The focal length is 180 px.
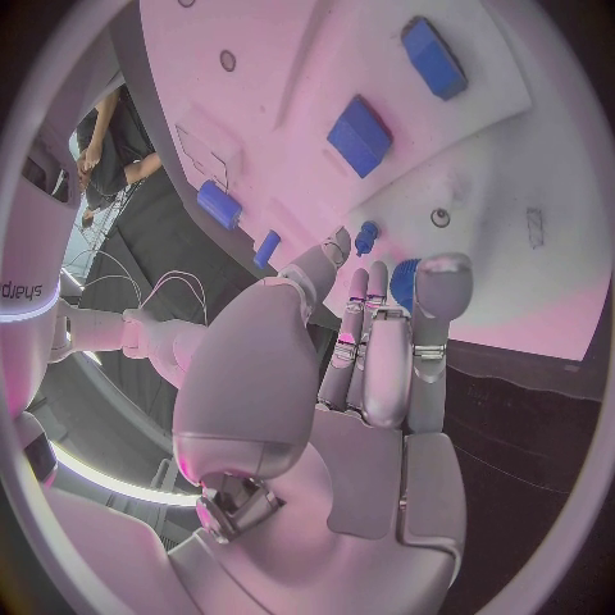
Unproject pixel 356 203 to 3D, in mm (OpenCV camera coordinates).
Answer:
(30, -55, 102)

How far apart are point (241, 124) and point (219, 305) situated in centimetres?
113.1

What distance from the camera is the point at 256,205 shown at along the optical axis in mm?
192

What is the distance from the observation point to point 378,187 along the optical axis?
3.19 inches

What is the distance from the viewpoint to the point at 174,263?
1.025 meters

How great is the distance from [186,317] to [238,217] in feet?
3.522

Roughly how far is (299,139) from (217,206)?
16.9cm

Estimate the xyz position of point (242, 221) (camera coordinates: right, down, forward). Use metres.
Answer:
(-0.110, -0.115, 0.258)

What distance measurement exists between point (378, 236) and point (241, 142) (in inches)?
5.05

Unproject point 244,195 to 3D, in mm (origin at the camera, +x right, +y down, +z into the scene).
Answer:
(-82, -113, 189)

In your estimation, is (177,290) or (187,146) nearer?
(187,146)

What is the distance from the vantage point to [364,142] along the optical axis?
0.171 feet

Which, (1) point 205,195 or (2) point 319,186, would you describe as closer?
(2) point 319,186

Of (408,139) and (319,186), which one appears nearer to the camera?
(408,139)

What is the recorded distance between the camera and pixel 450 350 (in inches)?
7.41

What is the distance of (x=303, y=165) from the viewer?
0.344 feet

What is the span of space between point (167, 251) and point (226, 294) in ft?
1.836

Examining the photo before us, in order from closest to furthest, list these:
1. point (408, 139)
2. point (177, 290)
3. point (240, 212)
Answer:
1. point (408, 139)
2. point (240, 212)
3. point (177, 290)

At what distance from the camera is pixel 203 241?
1.121 metres

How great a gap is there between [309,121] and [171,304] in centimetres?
132.2

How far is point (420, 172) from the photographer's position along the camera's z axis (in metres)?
0.064

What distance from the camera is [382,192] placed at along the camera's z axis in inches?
3.51

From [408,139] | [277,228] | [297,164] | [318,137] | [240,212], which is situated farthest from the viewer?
[240,212]
